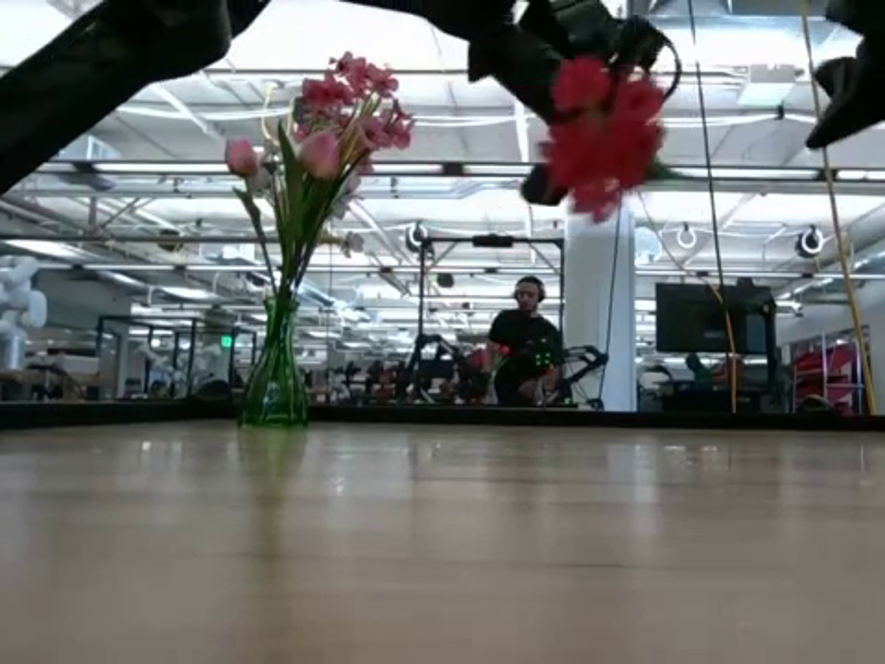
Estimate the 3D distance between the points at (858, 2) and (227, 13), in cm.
52.7
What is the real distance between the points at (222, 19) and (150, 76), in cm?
7.2
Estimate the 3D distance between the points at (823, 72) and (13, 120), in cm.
66.5
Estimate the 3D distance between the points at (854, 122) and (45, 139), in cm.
63.3
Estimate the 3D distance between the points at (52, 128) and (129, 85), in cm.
6.5
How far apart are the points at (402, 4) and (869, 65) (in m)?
0.406
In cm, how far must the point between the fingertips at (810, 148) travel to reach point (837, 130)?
2.6
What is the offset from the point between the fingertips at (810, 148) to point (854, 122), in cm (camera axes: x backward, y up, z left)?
2.0, 1.6, -2.9
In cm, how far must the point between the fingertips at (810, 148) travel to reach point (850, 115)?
4.0
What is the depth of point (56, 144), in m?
0.440
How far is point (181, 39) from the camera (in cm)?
45.5
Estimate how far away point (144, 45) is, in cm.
43.6
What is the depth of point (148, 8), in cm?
43.1
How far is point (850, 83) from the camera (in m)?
0.519
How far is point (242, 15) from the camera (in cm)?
51.8
